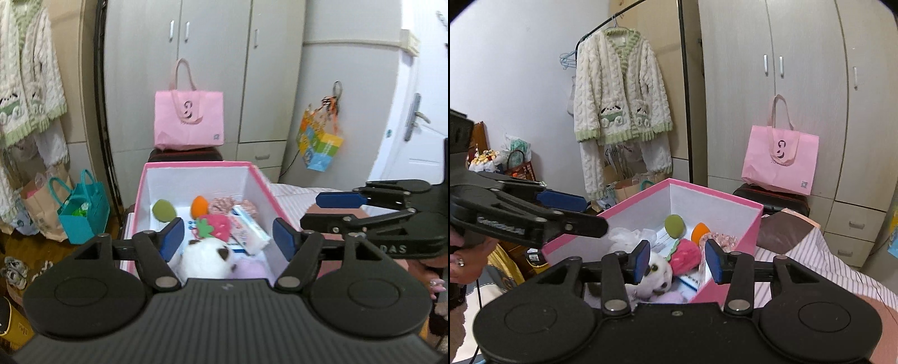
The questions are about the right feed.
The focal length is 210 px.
Operator: does the camera sit more than 400 mm from the pink tote bag at (780, 165)
Robot: Yes.
Operator: does the camera sit more than 660 mm from the pink strawberry toy at (686, 256)
Robot: No.
Operator: does the camera sit more than 700 mm from the green sponge at (674, 222)
Robot: No.
Operator: does the camera sit more than 600 mm from the knitted cardigan at (620, 92)
Robot: Yes.
